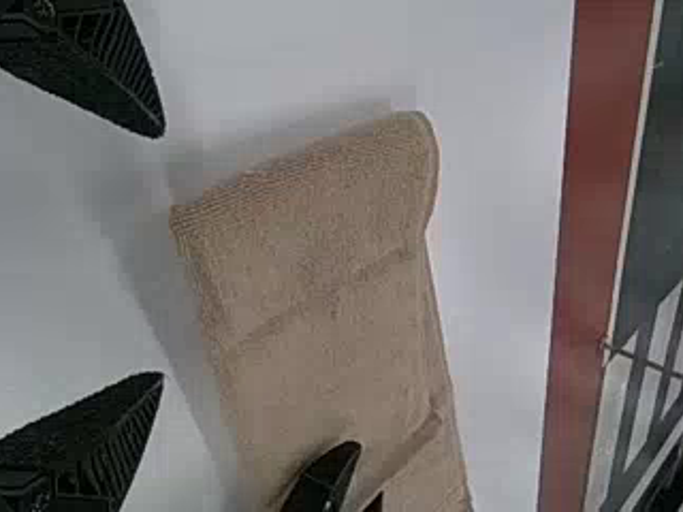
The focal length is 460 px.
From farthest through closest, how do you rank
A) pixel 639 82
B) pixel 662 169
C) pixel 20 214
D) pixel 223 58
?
pixel 662 169 > pixel 639 82 > pixel 223 58 > pixel 20 214

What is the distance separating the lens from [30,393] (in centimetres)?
21.6

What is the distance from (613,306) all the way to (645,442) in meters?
2.879

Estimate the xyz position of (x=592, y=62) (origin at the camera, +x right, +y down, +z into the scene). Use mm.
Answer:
(1200, -925, 2172)

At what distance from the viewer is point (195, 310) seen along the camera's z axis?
256 millimetres

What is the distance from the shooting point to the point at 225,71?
9.10 inches

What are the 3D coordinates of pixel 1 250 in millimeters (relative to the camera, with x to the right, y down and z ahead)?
(-142, -2, 193)

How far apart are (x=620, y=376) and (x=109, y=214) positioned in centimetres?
442.4

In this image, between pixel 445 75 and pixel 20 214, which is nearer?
pixel 20 214

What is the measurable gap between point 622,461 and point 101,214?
5775mm

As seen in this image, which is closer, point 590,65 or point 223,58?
point 223,58

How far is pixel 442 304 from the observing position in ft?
1.349

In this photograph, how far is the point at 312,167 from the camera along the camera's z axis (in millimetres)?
262

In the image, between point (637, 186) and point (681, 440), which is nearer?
point (637, 186)

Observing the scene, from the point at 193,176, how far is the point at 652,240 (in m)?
3.951

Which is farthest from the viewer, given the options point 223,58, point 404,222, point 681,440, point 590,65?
point 681,440

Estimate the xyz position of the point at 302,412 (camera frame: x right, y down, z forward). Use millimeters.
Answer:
(-27, 108, 319)

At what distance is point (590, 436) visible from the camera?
12.179ft

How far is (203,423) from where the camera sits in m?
0.283

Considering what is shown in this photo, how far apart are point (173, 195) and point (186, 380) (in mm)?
108

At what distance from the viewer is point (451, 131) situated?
0.351 m

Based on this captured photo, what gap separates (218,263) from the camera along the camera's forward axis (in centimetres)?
24.4
